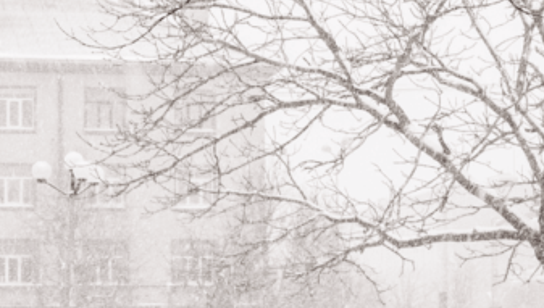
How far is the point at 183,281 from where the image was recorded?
50288mm

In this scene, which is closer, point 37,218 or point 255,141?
point 37,218

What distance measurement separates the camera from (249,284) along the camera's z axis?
17407 mm

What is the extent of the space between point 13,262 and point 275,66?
119ft

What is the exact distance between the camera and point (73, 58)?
175ft

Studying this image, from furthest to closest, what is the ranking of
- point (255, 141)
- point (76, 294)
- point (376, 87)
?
point (255, 141) > point (76, 294) > point (376, 87)

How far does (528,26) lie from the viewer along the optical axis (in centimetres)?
1649

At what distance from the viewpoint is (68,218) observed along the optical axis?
46.7m

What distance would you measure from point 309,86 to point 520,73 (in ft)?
7.93

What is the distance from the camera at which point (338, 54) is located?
51.4 feet

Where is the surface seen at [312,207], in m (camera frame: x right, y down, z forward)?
(0.46, 0.61, 16.77)

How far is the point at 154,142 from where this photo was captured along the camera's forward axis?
15.4 metres

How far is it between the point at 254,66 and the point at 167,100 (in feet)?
14.3

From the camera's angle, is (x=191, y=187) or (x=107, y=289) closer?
(x=191, y=187)

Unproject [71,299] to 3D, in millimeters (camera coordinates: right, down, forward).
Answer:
(-6450, 4681, 47135)

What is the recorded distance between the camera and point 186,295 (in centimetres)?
5223

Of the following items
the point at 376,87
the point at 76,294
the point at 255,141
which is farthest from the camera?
the point at 255,141

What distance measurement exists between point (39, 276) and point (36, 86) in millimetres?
7724

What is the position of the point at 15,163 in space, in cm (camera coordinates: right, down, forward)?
(-925, 35, 5269)

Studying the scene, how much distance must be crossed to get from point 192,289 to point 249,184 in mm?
31420

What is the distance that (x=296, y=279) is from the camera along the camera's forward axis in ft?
56.1

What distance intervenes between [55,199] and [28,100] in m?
6.51

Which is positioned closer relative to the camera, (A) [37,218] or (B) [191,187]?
(B) [191,187]
